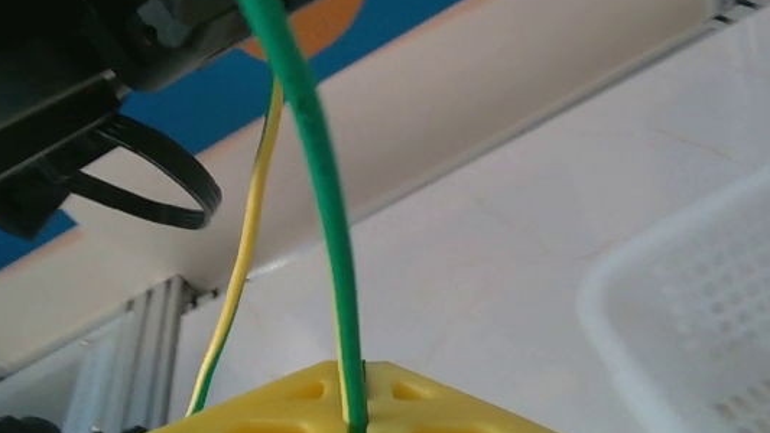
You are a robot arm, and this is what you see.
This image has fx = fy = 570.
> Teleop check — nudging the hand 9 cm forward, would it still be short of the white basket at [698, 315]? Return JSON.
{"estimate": true}
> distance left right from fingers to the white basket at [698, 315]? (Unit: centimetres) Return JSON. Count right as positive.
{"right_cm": 18.5}
